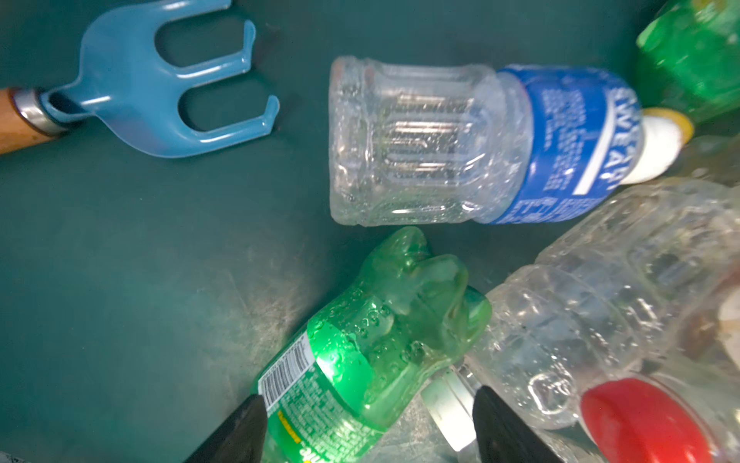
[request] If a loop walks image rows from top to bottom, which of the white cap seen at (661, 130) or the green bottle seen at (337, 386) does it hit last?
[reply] the green bottle
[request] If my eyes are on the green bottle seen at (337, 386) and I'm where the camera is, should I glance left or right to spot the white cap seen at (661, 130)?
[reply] right
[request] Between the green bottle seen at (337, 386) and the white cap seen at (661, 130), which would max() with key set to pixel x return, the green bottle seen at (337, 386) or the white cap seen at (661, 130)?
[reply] the white cap
